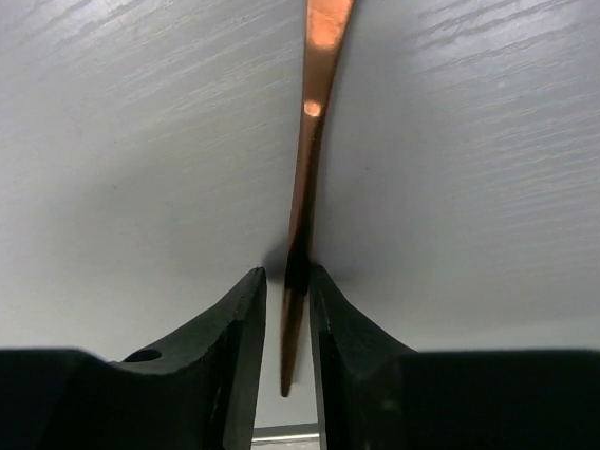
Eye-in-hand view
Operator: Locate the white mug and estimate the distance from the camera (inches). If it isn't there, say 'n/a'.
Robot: n/a
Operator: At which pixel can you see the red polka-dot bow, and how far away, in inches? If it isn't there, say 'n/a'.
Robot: n/a
Operator: How far does the camera sit from the point at (220, 315)? A rough figure will do.
Robot: It's roughly 4 inches from the lens.
Operator: At what distance from the camera does the slim copper-coloured metal utensil located at (317, 100) appear? A rough figure will do. If it isn't there, say 'n/a'.
Robot: The camera is 4 inches from the slim copper-coloured metal utensil located at (317, 100).
Operator: Where along the depth axis is the point at (224, 191), counting from the camera? A rough figure will do.
Robot: 5 inches from the camera.
